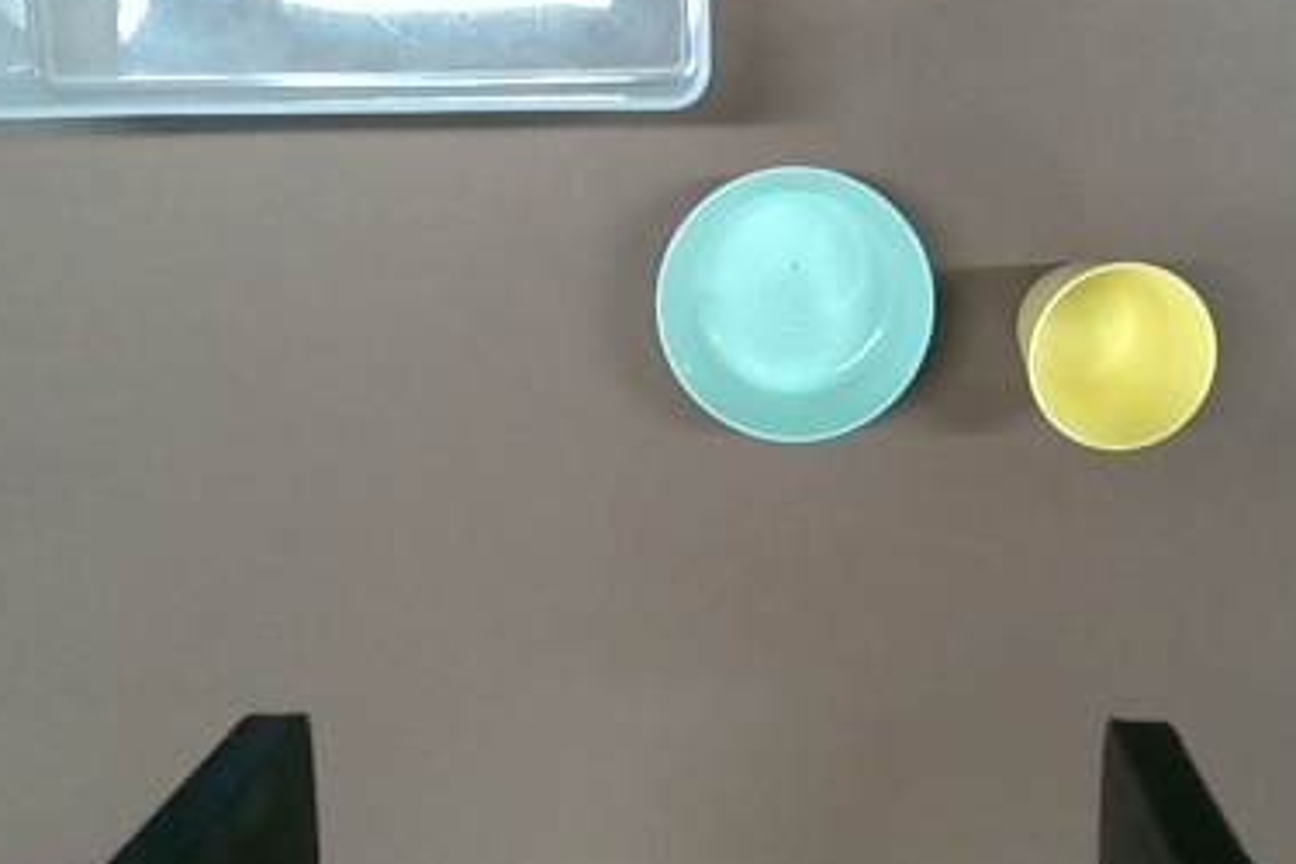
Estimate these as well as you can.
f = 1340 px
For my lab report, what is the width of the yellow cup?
7.7 cm
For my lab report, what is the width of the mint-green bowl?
12.5 cm
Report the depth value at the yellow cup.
58.3 cm
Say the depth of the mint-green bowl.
62.0 cm
